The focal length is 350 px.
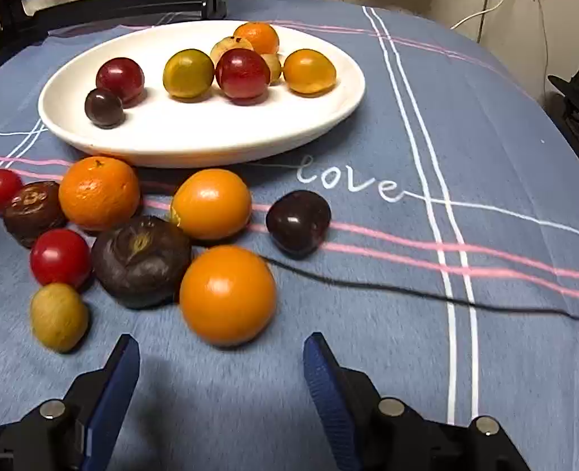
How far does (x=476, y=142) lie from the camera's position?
0.246 m

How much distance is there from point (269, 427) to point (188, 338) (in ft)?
0.165

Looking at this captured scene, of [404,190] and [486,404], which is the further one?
[404,190]

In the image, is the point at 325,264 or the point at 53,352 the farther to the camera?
the point at 325,264

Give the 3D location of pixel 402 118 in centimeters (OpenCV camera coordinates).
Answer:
(9.3, -9.2, 25.6)

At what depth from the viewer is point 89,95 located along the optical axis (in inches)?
7.92

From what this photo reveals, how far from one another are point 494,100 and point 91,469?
0.415 metres

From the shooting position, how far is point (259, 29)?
0.284m

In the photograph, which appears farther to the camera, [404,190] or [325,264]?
[404,190]

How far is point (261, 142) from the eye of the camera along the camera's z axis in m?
0.170

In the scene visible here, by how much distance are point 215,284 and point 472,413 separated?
12.4 cm

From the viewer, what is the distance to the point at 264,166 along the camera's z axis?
20.8 cm

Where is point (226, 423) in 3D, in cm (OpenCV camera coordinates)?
(-2.1, 7.1, 11.5)

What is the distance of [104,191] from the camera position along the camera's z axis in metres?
0.152

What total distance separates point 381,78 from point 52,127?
27.9 cm

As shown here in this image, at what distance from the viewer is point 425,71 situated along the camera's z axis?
320 mm

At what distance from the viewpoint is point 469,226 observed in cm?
18.8

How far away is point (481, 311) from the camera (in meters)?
0.153

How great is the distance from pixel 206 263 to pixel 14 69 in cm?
46.0

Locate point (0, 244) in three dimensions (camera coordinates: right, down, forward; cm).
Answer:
(-16.9, 0.3, 15.3)

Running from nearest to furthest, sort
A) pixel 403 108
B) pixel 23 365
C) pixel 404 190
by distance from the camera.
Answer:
pixel 23 365
pixel 404 190
pixel 403 108

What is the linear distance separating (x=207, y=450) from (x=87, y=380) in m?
0.056

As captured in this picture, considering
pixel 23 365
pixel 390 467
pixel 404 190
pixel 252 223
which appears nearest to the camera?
pixel 390 467
